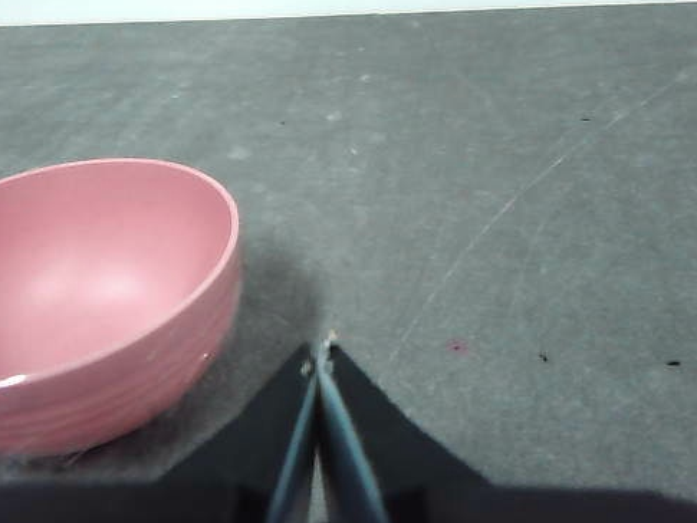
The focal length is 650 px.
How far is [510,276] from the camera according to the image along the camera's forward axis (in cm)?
33.7

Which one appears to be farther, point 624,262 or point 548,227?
point 548,227

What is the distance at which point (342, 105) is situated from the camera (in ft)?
1.724

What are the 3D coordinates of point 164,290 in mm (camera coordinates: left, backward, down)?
(90, -313, 14)

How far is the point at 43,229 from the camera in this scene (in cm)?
31.2

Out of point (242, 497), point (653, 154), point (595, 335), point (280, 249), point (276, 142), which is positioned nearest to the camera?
point (242, 497)

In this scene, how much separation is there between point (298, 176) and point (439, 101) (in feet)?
0.510

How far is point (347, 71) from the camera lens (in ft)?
1.934

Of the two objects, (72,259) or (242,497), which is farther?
(72,259)

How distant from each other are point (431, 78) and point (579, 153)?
0.171 m

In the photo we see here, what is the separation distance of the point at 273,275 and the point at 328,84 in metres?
0.273

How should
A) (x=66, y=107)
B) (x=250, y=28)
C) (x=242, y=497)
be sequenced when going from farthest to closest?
(x=250, y=28) > (x=66, y=107) > (x=242, y=497)

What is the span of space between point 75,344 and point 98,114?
0.986 ft

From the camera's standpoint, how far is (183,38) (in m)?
0.698

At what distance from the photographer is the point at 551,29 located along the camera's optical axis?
0.644m

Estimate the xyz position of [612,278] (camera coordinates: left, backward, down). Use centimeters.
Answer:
(-13.2, -33.1, 0.8)

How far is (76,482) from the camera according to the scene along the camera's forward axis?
25.1 cm

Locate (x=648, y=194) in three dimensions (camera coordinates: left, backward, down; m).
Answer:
(-0.177, -0.391, -0.040)

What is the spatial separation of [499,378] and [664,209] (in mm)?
169

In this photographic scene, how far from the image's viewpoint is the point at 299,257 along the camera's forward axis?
0.360m

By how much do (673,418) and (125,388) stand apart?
206 millimetres

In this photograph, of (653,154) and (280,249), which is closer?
(280,249)

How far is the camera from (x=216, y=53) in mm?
650
